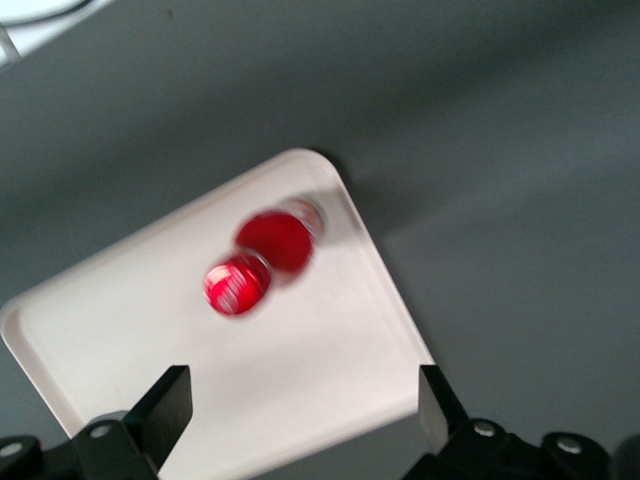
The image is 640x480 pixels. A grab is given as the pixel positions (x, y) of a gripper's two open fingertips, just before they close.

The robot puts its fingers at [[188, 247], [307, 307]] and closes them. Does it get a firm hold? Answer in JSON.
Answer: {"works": true}

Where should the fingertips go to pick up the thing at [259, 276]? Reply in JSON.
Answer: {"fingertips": [[213, 240], [286, 301]]}

